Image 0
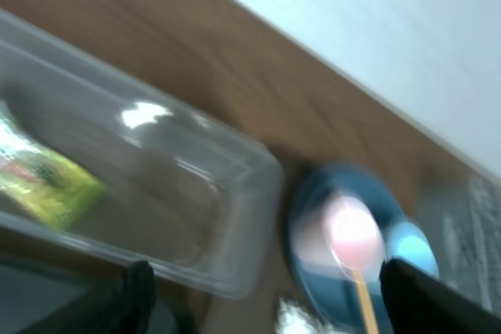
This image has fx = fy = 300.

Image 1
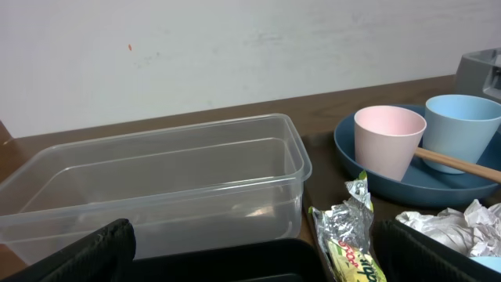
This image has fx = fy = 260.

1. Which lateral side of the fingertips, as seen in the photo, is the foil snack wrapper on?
right
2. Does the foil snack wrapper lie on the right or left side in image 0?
left
